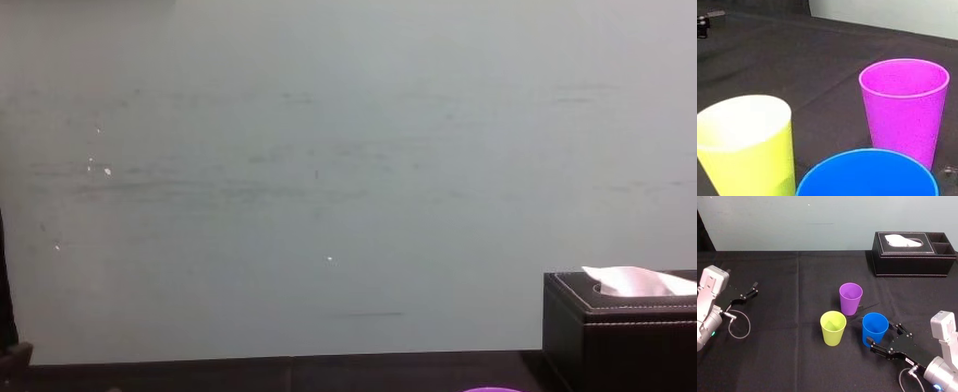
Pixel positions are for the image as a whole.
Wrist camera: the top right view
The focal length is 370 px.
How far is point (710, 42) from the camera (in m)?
0.610
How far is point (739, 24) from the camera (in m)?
0.682
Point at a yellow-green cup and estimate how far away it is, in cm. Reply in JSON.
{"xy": [744, 162], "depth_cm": 20.5}
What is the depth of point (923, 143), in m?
0.264
